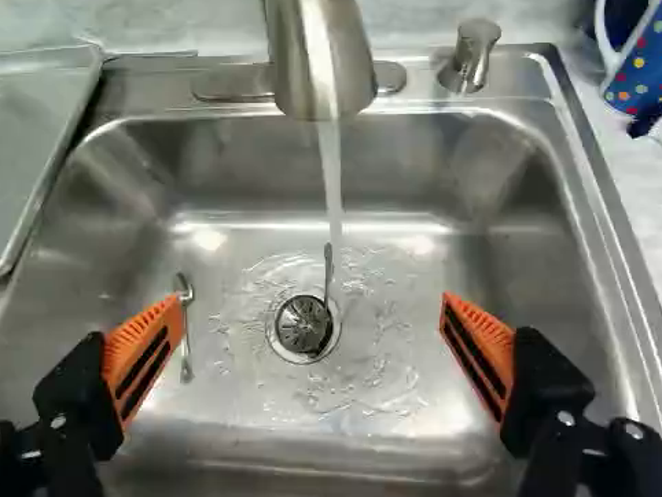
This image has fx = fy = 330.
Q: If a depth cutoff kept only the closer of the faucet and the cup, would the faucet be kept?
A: yes
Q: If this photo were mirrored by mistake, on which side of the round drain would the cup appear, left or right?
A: left
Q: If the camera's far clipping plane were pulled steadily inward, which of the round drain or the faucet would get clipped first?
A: the round drain
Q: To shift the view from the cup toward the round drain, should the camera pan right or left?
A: left
